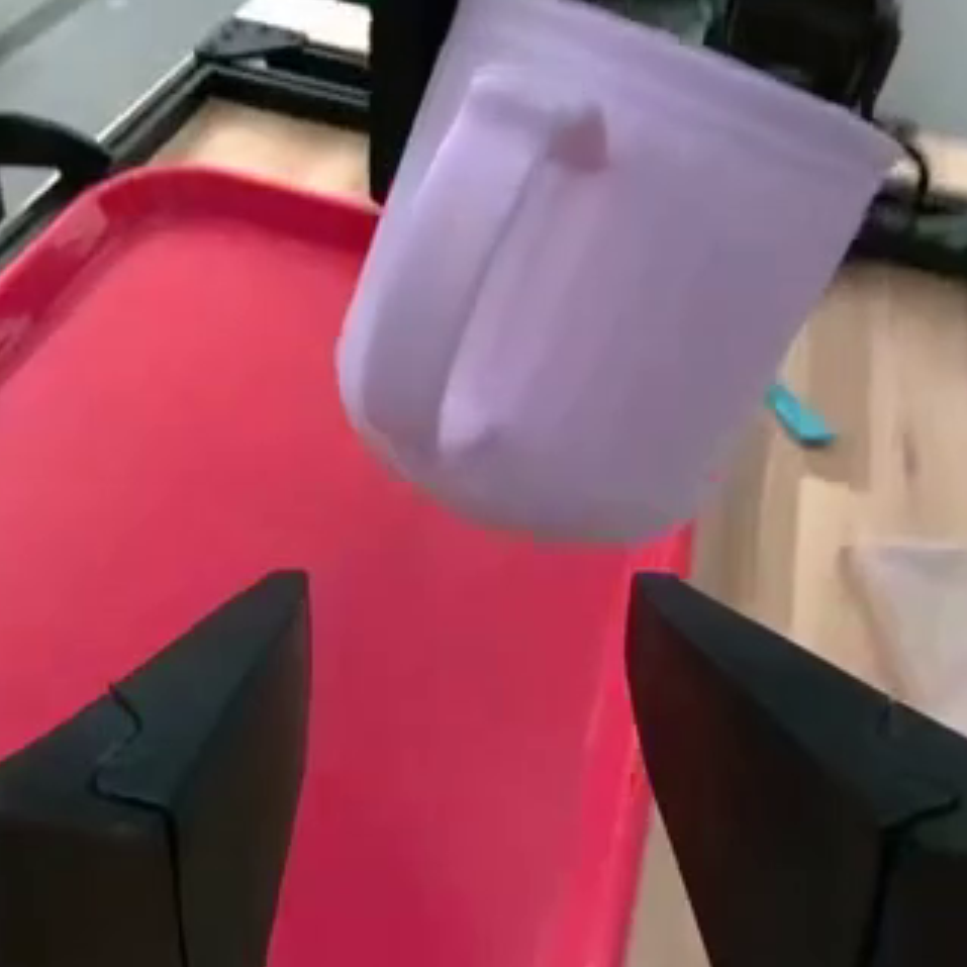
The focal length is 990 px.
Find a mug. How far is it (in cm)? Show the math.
Pixel: (601, 262)
Opposite edges: (497, 526), (689, 48)
Apparent size = sqrt((689 - 497)^2 + (526 - 48)^2) = 515 px
Actual size: about 8.0 cm
Depth = focal length * actual size / apparent size = 990 * 8.0 / 515 = 15.4 cm
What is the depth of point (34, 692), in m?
0.36
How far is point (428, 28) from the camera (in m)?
0.18
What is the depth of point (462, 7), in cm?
17.0
